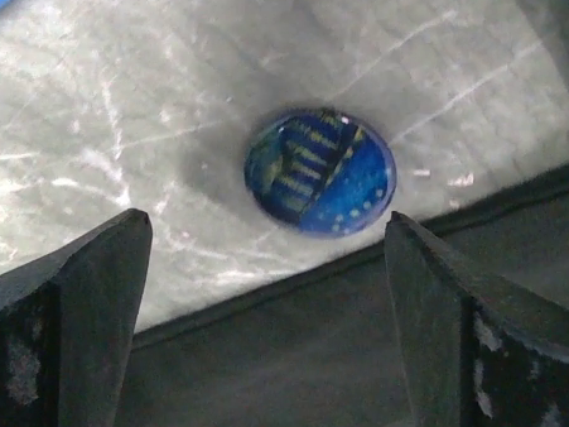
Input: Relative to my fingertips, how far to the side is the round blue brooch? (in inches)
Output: 0.6 inches to the right
